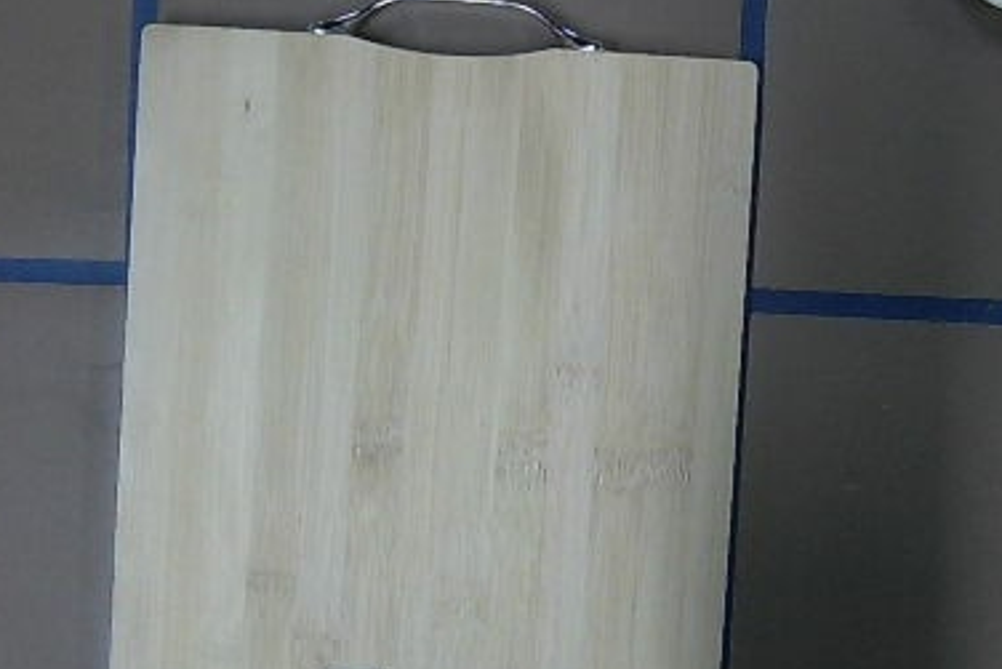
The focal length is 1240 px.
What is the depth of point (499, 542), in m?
0.493
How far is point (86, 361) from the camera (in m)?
0.499
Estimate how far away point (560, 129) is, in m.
0.489
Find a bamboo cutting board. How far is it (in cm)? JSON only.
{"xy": [438, 283], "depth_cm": 49.0}
